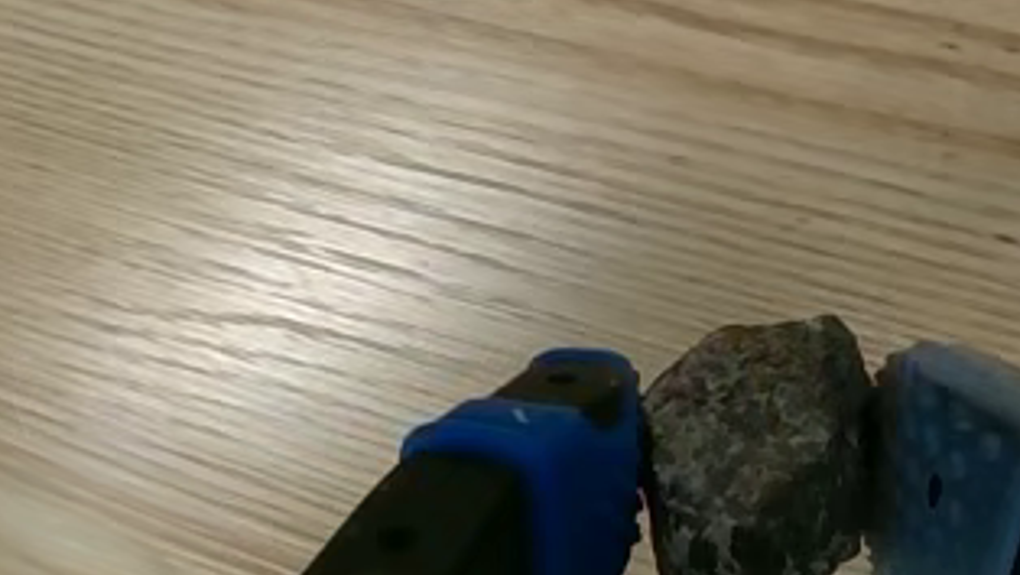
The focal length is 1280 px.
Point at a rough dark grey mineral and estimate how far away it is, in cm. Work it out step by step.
Position in the image: (755, 417)
Opposite edges: (647, 497), (870, 472)
Size in pixels = sqrt((870 - 647)^2 + (497 - 472)^2) = 224 px
True size: about 2.4 cm
Depth = focal length * true size / size in pixels = 1280 * 2.4 / 224 = 13.7 cm
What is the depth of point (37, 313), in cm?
18.6
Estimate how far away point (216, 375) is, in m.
0.175
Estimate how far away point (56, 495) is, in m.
0.199
